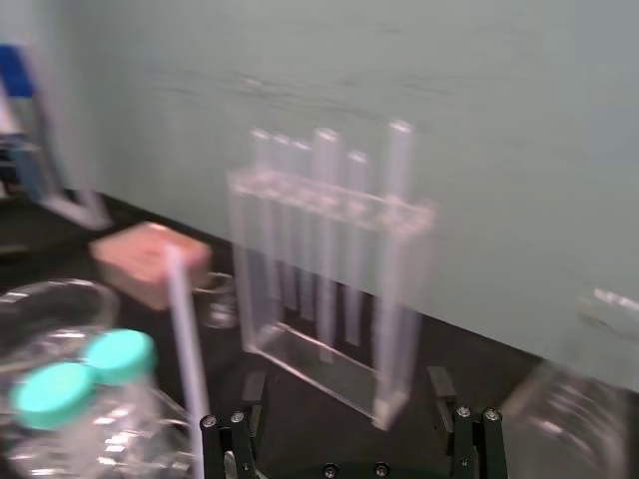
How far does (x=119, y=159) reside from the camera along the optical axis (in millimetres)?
1229

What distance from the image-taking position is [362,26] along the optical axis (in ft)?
2.054

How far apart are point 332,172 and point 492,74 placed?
1.366 ft

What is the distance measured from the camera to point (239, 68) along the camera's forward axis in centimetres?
80.6

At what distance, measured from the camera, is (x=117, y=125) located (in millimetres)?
1158

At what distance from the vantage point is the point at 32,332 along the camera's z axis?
299mm

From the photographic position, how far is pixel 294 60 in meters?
0.725

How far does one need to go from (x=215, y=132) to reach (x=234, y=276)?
1.730 ft

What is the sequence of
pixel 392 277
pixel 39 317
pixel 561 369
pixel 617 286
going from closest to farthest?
pixel 392 277, pixel 39 317, pixel 561 369, pixel 617 286

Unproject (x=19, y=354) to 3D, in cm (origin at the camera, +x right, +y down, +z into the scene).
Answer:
(-22.9, 8.2, 29.3)

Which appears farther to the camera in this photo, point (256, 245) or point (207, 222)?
point (207, 222)

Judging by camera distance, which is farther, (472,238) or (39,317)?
(472,238)

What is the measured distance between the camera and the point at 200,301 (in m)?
0.465

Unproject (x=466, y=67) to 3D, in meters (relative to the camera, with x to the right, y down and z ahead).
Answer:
(0.207, -0.259, 0.565)

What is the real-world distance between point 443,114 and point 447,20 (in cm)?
12.9

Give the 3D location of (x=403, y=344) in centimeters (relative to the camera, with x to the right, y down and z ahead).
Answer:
(6.2, 7.6, 30.3)

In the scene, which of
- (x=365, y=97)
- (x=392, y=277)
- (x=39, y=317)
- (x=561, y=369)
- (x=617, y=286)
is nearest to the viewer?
(x=392, y=277)

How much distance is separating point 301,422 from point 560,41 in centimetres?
54.0

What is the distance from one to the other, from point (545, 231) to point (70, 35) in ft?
4.300

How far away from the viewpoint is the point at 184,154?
3.382ft

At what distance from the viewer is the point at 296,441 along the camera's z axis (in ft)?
1.030

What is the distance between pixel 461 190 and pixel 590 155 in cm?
18.0

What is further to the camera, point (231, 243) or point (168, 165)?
point (168, 165)
